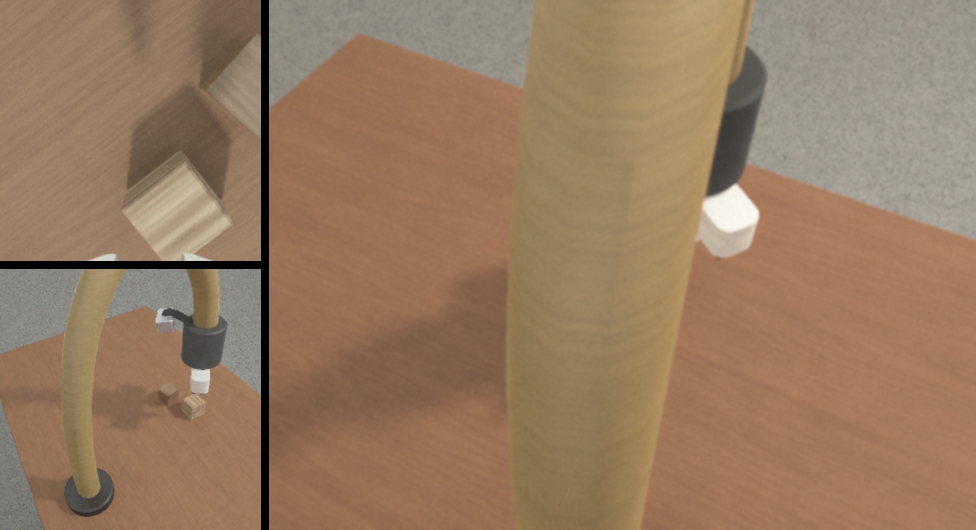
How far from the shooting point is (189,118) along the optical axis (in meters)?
0.22

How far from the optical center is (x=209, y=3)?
0.711 feet

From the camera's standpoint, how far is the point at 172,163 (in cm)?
20.5

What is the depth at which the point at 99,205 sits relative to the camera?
23.2 centimetres

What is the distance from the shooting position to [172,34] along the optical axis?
0.720ft

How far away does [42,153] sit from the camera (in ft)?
0.76

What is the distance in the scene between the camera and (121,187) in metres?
0.23

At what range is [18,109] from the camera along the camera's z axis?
0.23 metres
